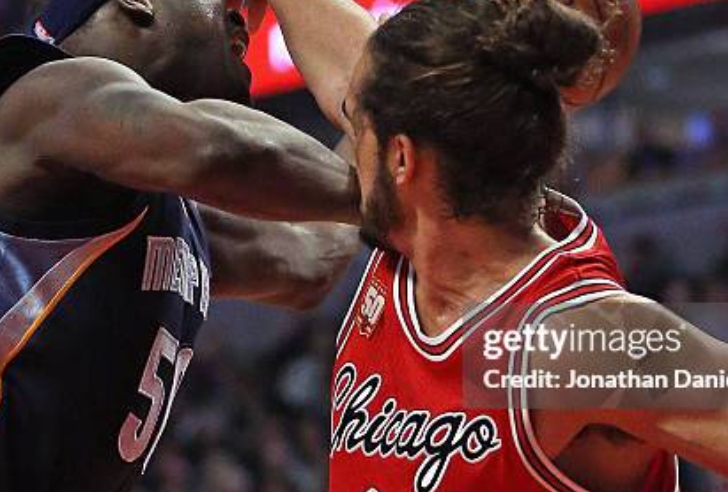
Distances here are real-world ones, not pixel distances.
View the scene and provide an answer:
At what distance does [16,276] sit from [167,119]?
1.46ft

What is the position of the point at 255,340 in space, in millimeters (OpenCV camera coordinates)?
(-812, 712, 11780)

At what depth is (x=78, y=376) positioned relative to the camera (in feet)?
9.59

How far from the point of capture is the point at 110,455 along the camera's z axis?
9.86 feet

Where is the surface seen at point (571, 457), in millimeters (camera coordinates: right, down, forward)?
(314, 321, 2375)

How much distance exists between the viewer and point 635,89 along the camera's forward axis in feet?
41.8

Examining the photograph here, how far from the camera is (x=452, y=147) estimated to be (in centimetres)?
241

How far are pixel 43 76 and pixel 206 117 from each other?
1.08 ft

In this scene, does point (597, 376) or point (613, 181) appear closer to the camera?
point (597, 376)

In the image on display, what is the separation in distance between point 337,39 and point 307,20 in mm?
106

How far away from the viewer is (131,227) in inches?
119

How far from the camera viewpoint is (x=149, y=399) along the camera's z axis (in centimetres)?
307

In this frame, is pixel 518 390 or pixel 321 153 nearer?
pixel 518 390

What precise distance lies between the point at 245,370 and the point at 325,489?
85.6 inches

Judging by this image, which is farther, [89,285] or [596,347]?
[89,285]

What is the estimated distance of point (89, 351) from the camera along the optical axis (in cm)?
294

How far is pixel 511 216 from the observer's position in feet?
8.22

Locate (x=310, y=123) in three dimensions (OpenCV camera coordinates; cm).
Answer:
(-39, -91, 1152)

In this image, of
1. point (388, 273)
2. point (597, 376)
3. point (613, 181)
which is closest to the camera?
point (597, 376)

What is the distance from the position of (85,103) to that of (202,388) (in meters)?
8.28

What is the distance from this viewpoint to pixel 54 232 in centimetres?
291

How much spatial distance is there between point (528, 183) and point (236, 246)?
1267mm

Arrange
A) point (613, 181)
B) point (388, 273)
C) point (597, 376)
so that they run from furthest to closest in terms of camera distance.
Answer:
point (613, 181) → point (388, 273) → point (597, 376)
